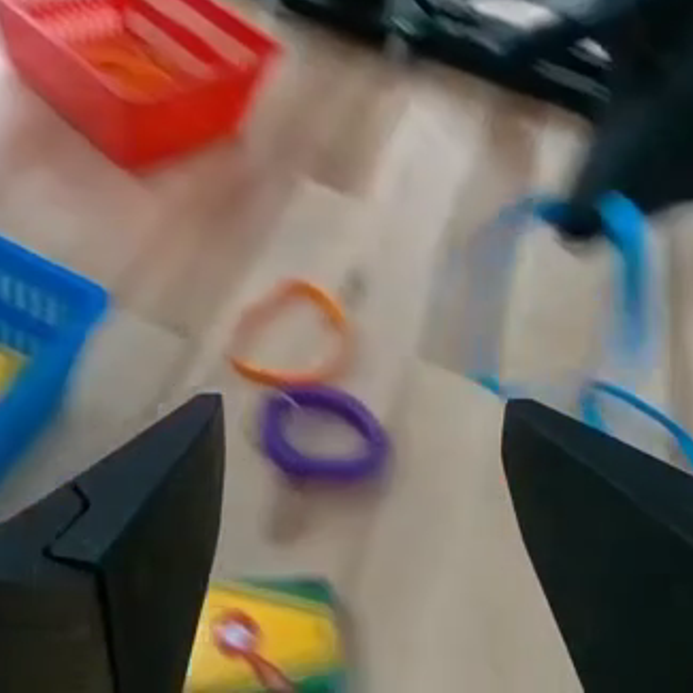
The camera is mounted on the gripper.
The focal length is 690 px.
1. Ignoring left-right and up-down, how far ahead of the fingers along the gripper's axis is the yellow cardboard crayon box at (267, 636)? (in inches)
3.1
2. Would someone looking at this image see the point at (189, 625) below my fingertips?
yes
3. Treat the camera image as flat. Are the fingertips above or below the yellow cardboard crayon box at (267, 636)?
above
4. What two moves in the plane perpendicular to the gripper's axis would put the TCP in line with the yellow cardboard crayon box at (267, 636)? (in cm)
2.1 left / 12.0 down
